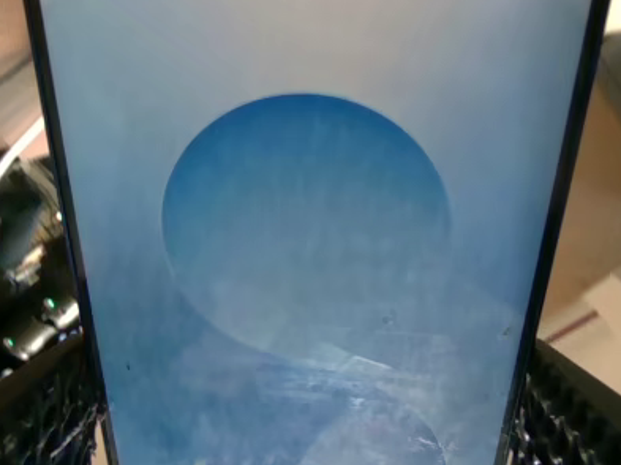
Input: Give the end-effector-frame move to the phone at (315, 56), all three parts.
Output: 0.2 cm right, 5.7 cm up and 0.1 cm forward from the fingertips.
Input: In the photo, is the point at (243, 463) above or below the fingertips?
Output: In the photo, the point at (243, 463) is below the fingertips.
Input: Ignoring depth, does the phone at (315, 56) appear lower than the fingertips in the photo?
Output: No.
